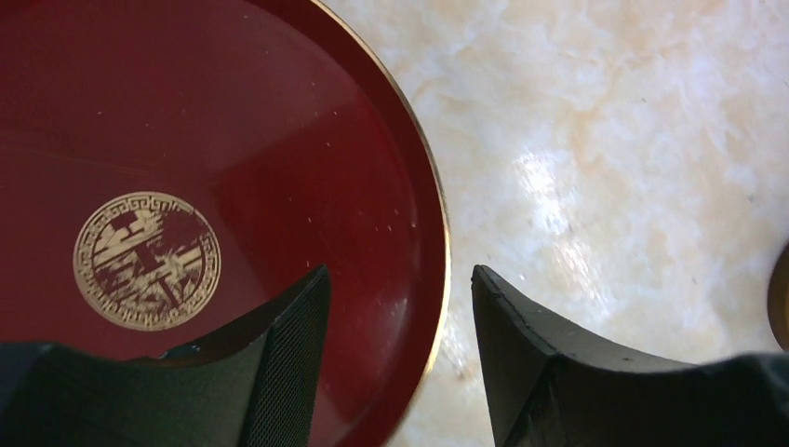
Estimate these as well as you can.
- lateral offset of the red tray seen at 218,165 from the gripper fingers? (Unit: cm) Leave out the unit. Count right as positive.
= -9.3
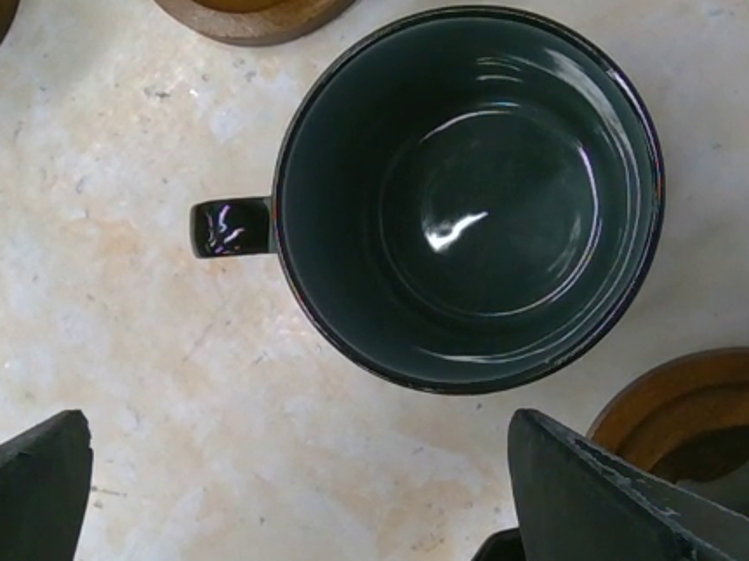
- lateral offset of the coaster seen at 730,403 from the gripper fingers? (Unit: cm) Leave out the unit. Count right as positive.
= 13.6
